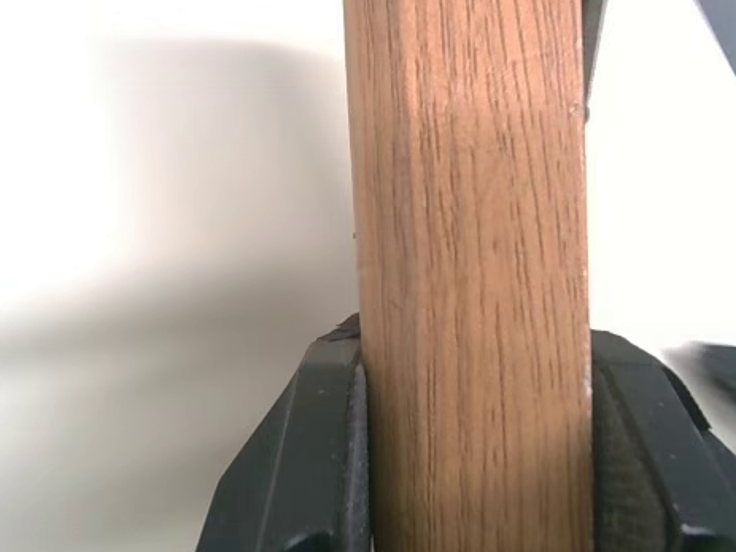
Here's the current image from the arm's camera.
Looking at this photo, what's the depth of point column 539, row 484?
2.8 inches

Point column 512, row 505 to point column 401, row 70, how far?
2.1 inches

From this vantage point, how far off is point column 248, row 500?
2.4 inches

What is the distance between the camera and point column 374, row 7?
3.1 inches

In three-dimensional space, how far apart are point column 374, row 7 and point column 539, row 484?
2.4 inches

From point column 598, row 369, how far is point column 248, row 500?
1.7 inches

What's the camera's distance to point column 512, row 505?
2.8 inches

